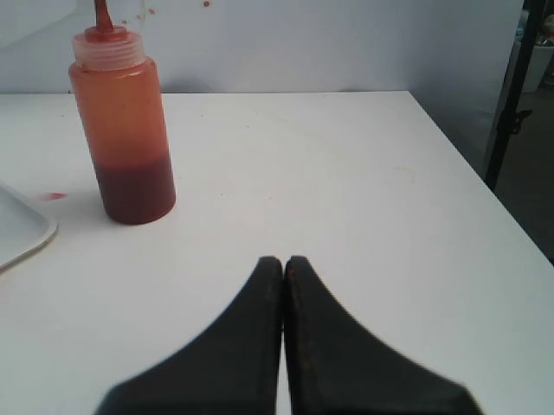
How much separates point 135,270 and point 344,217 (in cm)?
20.1

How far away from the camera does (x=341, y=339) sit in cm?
7.4

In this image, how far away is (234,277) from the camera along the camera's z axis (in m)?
0.355

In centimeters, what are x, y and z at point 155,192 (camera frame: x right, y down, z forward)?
(-11.6, 0.2, 41.0)

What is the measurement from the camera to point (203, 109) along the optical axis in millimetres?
651

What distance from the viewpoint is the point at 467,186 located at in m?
0.478

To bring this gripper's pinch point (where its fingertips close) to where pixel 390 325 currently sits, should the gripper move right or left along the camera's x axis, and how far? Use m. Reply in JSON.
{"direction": "right", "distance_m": 0.083}

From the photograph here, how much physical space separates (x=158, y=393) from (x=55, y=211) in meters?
0.429

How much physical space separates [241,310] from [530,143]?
2501 millimetres

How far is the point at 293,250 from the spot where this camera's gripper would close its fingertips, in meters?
0.265

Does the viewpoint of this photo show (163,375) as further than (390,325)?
No

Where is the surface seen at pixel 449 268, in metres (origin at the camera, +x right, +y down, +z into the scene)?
(0.148, 0.067, 0.367)

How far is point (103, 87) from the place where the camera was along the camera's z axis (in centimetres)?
34.4

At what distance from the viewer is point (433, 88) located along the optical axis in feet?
2.344

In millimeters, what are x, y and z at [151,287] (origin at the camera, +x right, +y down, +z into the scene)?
(-101, 78, 345)

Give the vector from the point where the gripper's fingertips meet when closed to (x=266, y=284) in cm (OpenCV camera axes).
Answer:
(-0.4, -1.2, -2.2)

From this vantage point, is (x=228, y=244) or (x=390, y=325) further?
(x=228, y=244)

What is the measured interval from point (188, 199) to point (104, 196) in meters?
0.082

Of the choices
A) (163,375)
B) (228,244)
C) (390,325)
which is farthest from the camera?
(228,244)

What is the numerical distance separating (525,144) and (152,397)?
2.510 metres

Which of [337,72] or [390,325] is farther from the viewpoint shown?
[337,72]

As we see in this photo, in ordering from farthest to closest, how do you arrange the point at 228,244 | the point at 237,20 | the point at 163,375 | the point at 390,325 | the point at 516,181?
1. the point at 516,181
2. the point at 237,20
3. the point at 228,244
4. the point at 390,325
5. the point at 163,375

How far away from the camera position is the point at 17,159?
515 millimetres

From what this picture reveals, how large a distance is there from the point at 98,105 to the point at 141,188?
0.086 meters

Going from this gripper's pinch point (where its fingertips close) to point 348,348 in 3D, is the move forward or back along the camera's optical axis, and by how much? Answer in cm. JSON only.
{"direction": "back", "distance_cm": 5.0}

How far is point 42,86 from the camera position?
68.7 centimetres

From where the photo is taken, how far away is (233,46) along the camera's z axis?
67.3 centimetres
